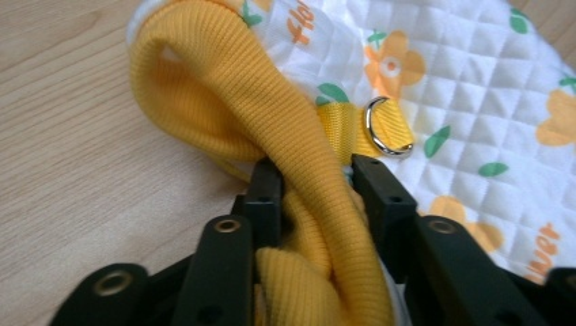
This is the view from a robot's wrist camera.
Please tell me the depth of point 537,38 as seen from the camera. Answer in millimetres.
Answer:
102
At which pixel can you see a quilted cloth, and how far away, in millimetres?
Answer:
469,87, 107 millimeters
